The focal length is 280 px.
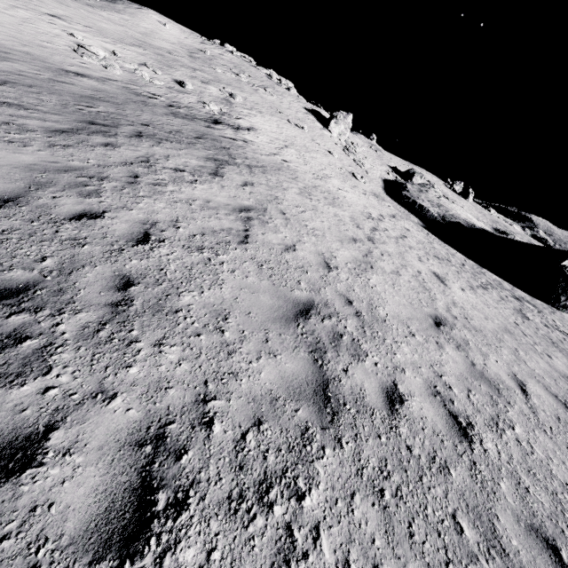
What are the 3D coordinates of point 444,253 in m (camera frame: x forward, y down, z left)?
(19.66, -2.12, -11.09)

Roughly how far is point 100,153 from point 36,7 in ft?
71.7

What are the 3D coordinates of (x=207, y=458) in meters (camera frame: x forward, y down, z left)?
(2.52, 1.55, 0.68)

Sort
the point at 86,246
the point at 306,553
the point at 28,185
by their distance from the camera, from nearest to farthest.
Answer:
the point at 306,553
the point at 86,246
the point at 28,185

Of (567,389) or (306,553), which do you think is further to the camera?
(567,389)

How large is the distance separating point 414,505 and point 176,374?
2803 millimetres

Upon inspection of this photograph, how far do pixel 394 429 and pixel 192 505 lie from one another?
99.2 inches

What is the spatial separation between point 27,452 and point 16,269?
2.50m

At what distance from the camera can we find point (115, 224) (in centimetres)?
507

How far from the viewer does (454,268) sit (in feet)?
52.1

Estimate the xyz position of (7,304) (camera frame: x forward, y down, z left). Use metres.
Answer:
(3.12, 0.23, 3.04)

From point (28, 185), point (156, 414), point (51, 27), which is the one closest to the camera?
point (156, 414)

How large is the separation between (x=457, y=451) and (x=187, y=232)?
5.66m

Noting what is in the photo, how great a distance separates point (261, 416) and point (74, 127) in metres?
9.66

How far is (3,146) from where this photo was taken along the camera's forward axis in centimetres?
593

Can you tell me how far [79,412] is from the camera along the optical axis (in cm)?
248

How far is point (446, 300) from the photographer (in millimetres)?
9109

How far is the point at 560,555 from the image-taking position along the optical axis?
9.73 feet

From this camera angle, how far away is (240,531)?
2.19 meters

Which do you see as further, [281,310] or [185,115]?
[185,115]

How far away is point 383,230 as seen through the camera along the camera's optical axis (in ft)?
47.2

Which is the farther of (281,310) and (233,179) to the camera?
(233,179)

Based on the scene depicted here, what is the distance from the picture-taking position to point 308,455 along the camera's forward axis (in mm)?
2885
